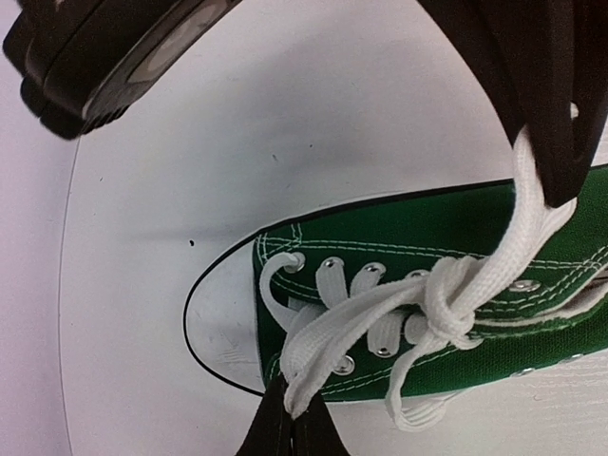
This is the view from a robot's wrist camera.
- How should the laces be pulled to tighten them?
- Gently, by both ends, in opposite directions.
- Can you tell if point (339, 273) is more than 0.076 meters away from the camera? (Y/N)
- Y
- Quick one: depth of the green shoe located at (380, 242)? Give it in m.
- 0.117 meters
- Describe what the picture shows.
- A green canvas shoe with a white toe and white laces lies on a white surface while dark grippers hold its laces.
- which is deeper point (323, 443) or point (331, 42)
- Point (331, 42)
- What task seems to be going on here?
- Robot grippers seem to be tying the laces of a shoe.
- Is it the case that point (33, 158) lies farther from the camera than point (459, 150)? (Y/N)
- Y
